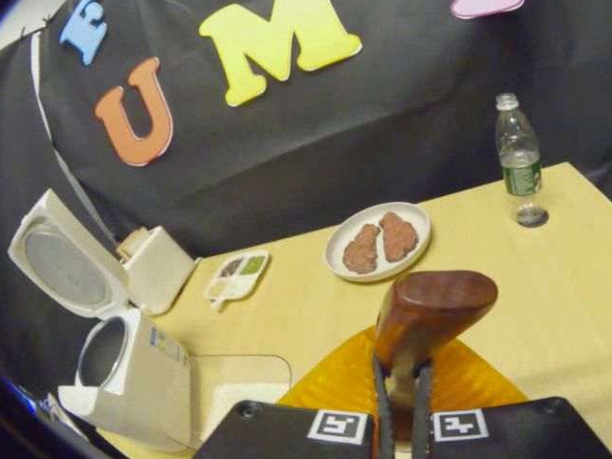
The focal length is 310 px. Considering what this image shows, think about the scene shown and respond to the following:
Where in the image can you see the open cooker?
(132,373)

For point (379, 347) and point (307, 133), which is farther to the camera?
point (307, 133)

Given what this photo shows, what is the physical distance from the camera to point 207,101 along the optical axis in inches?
28.22

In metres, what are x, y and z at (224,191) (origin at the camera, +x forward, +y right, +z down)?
(0.833, -0.233, -0.112)

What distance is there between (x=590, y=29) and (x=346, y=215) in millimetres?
830

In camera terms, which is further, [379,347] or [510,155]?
[510,155]

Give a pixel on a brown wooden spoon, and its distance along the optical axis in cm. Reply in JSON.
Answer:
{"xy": [433, 306], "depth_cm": 7.0}

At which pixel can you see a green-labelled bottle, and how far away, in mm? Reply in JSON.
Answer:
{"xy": [517, 153], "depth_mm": 328}

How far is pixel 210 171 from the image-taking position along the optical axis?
0.810m

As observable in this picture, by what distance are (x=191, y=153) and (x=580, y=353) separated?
3.045ft

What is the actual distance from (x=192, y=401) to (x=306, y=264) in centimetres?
38.4

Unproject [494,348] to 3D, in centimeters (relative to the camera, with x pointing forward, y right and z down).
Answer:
(26.7, 19.4, 15.6)

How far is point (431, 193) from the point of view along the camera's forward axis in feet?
2.230

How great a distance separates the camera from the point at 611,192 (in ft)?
1.669

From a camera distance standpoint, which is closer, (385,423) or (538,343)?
(385,423)

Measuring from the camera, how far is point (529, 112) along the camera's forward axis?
0.497 m

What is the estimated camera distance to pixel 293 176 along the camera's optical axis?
756 millimetres

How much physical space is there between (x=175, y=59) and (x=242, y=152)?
0.374 metres

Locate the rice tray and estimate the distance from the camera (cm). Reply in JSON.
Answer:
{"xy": [237, 391], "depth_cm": 40.7}

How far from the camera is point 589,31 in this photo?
313 millimetres

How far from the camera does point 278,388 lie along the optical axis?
378 mm
